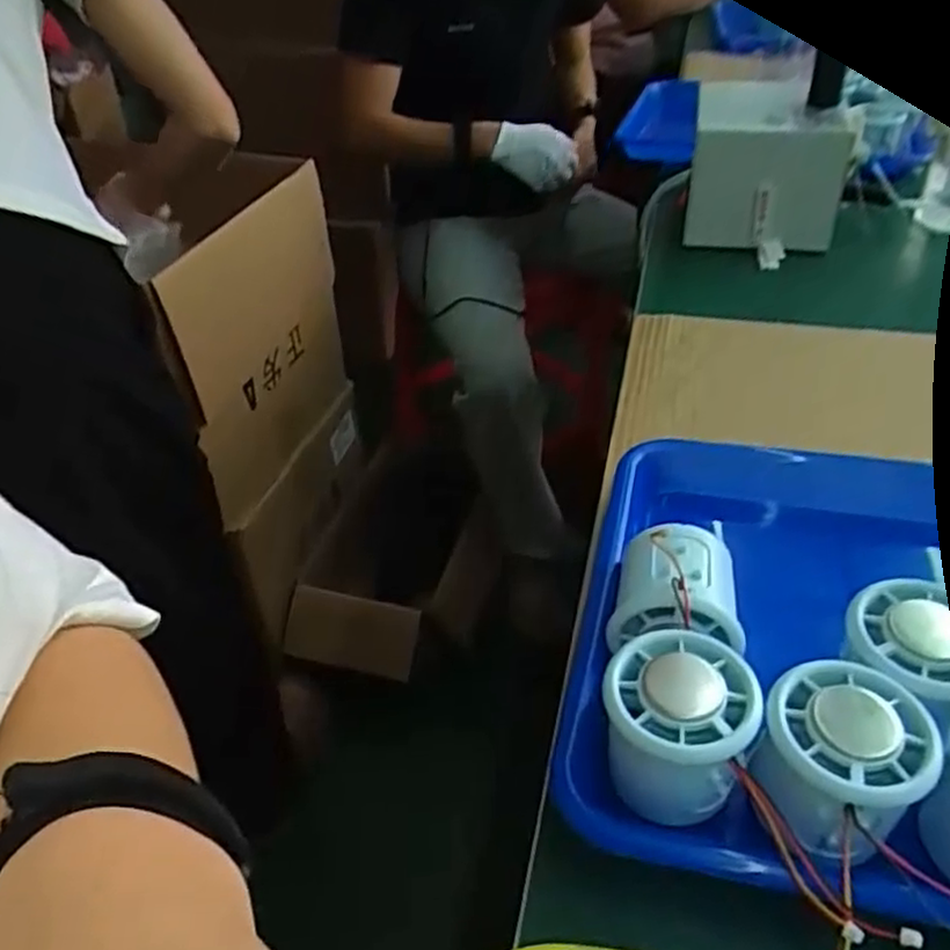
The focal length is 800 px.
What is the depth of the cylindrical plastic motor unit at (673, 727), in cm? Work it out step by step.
Endpoints: (683, 629), (683, 826)
Physical size ~ 7.7 cm
Size in pixels = 826 - 629 = 197 px
Distance = focal length * physical size / size in pixels = 800 * 7.7 / 197 = 31.3 cm
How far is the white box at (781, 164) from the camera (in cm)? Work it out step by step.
Endpoints: (692, 157), (851, 156)
Physical size ~ 14.0 cm
Size in pixels = sqrt((851 - 692)**2 + (157 - 156)**2) = 159 px
Distance = focal length * physical size / size in pixels = 800 * 14.0 / 159 = 70.4 cm
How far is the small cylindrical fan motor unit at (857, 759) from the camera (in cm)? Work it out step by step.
Endpoints: (773, 685), (903, 815)
Physical size ~ 6.7 cm
Size in pixels = sqrt((903 - 773)**2 + (815 - 685)**2) = 184 px
Distance = focal length * physical size / size in pixels = 800 * 6.7 / 184 = 29.1 cm
